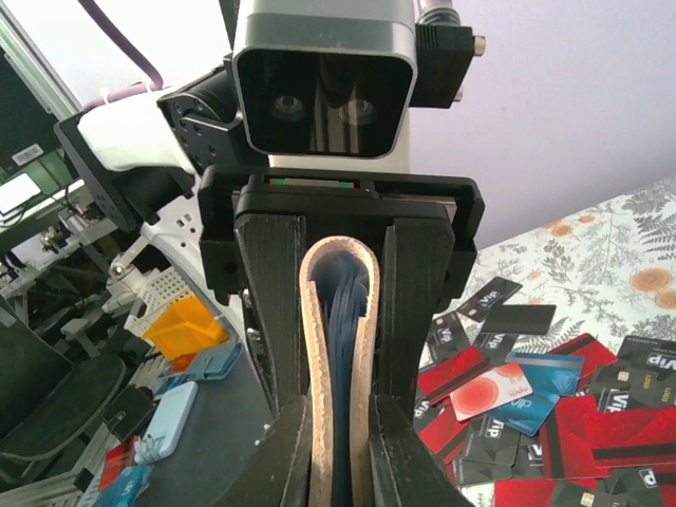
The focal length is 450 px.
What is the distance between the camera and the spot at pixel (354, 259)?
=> About 97 millimetres
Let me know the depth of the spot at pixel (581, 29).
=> About 616 millimetres
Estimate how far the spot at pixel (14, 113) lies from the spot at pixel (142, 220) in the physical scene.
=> About 692 millimetres
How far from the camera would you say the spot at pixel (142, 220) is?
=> About 448 millimetres
